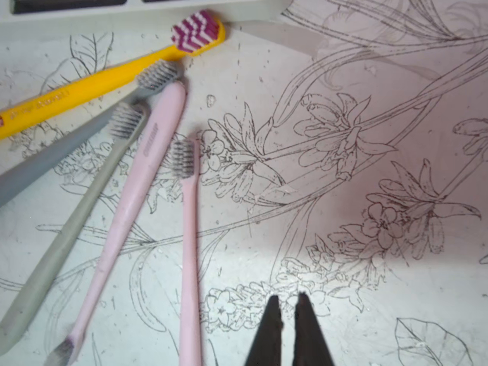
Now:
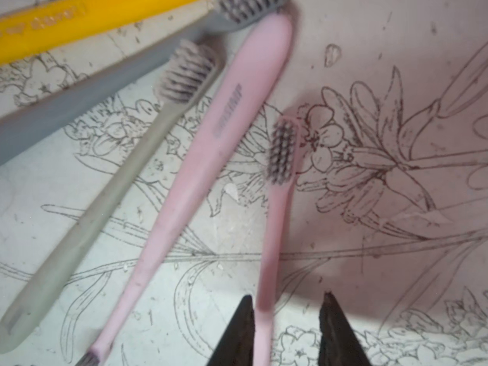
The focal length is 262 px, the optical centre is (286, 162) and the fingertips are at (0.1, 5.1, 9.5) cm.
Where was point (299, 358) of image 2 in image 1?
[221, 315]
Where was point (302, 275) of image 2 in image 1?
[214, 246]
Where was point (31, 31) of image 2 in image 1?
[36, 110]
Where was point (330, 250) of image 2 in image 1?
[229, 223]
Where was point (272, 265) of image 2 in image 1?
[190, 239]
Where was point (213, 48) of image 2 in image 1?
[143, 105]
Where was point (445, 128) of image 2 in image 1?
[279, 132]
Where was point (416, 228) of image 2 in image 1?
[277, 198]
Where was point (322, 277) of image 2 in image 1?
[227, 245]
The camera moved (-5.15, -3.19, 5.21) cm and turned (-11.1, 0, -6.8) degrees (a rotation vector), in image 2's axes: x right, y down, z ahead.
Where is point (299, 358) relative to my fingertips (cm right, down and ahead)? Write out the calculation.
Same point in image 1: (221, 315)
Lens distortion: small
With the camera's turn undone = (221, 315) rotated by (11.1, 0, 6.8) degrees = (213, 246)
Parallax in y = 246 - 358 = -112 px
Pixels from centre = 246 - 162 = 84 px
Depth = (focal length · move down - pixels from centre · move ahead) / parallax = (262 · (-3.19) - 84 · 5.21) / (-112) = (-835.78 - 437.64) / (-112) = -1273.42 / (-112) = 11.4 cm
Right of the camera ≈ 0.6 cm
Down from the camera ≈ 8.0 cm
Offset = (right, down, depth) - fingertips = (0.6, 8.0, 11.4) - (0.1, 5.1, 9.5) = (0.5, 2.9, 1.9) cm
Between the fingers? no
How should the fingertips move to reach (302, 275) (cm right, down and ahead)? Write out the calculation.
Same point in image 1: (214, 246)
Lens distortion: small
With the camera's turn undone = (214, 246) rotated by (11.1, 0, 6.8) degrees = (211, 184)
Parallax in x = 211 - 302 = -91 px
Pixels from centre = 211 - 286 = -75 px
Depth = (focal length · move right - pixels from centre · move ahead) / parallax = (262 · (-5.15) - (-75) · 5.21) / (-91) = (-1349.3 - (-390.75)) / (-91) = -958.55 / (-91) = 10.5 cm
Right of the camera ≈ 0.7 cm
Down from the camera ≈ 4.2 cm
Offset = (right, down, depth) - fingertips = (0.7, 4.2, 10.5) - (0.1, 5.1, 9.5) = (0.6, -0.9, 1.0) cm
Between the fingers? maybe
